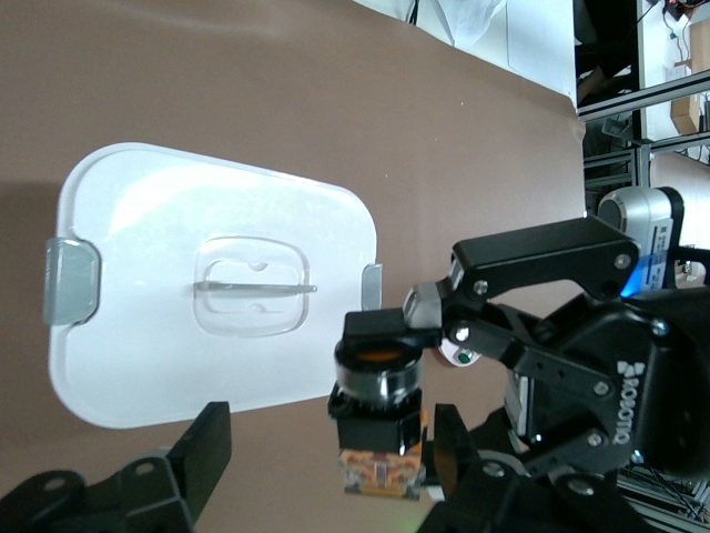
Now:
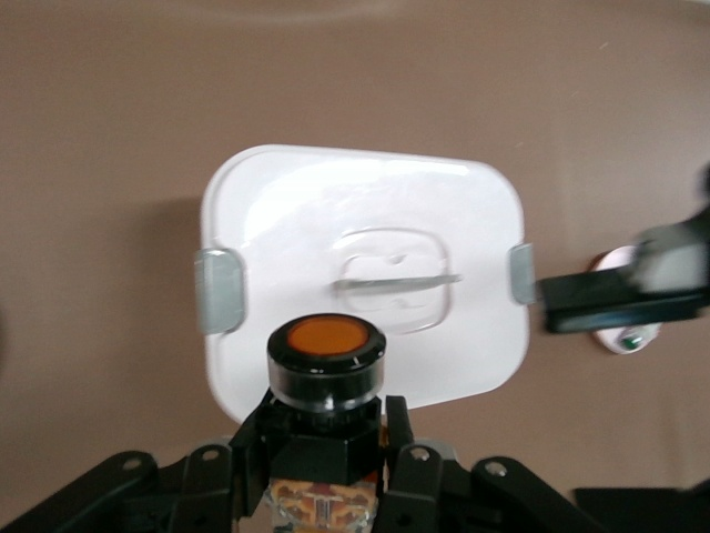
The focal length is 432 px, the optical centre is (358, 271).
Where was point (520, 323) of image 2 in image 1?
hidden
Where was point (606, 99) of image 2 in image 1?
[460, 148]
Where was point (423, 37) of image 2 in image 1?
[308, 65]
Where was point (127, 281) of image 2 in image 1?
out of view
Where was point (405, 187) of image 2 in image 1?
[273, 201]
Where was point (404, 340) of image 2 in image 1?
[260, 342]
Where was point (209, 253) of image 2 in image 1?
[63, 242]
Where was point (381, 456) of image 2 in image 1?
moved
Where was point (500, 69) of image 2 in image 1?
[375, 107]
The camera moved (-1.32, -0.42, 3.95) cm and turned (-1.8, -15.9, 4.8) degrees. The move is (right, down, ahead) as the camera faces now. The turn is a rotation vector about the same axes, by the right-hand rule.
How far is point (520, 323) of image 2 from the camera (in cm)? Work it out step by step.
Same point in image 1: hidden, so can't triangulate
Depth by eye: about 45.6 cm
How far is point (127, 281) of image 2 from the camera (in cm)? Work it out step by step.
Same point in image 1: out of view, so can't triangulate
Depth by eye: about 43.7 cm
